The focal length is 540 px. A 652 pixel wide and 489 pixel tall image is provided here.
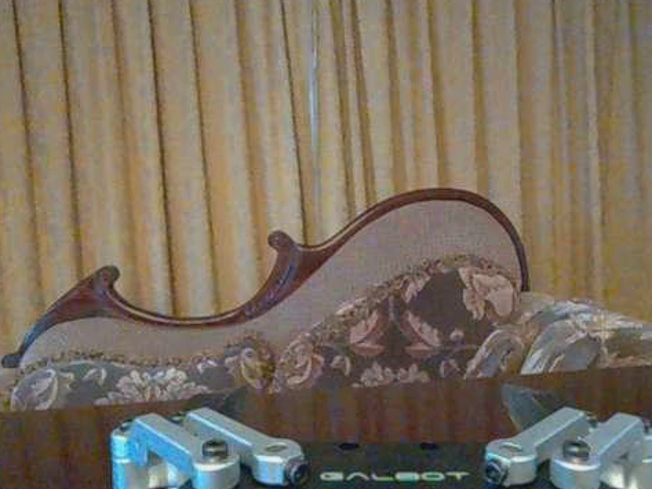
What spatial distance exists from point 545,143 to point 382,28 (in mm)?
855

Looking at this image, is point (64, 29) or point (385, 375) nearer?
point (385, 375)

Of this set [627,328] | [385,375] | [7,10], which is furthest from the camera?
[7,10]

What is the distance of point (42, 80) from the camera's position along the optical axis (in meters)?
2.248

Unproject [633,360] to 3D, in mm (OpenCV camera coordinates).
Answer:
(569, 214, 960)

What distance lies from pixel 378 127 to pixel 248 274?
0.829 m

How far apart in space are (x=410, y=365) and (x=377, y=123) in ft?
3.921

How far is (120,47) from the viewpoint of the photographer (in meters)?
2.255

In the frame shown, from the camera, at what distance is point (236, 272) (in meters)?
2.299

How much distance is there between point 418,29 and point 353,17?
277 millimetres

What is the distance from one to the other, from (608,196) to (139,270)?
2038 mm

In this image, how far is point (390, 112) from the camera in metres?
2.304

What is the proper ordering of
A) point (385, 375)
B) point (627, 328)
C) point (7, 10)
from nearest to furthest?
point (627, 328) → point (385, 375) → point (7, 10)

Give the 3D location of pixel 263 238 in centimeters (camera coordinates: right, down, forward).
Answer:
(-25.7, -2.0, 227.8)

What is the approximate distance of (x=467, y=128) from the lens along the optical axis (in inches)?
91.34

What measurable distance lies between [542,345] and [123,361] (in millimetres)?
1125

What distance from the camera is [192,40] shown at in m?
2.247

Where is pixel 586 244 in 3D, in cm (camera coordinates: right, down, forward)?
(114.7, 0.1, 232.4)

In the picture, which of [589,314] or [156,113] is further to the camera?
[156,113]

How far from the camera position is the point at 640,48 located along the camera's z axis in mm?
2307

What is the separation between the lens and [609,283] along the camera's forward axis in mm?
2308

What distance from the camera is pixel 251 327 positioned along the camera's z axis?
173.3cm

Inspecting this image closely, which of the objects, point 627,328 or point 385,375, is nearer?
point 627,328
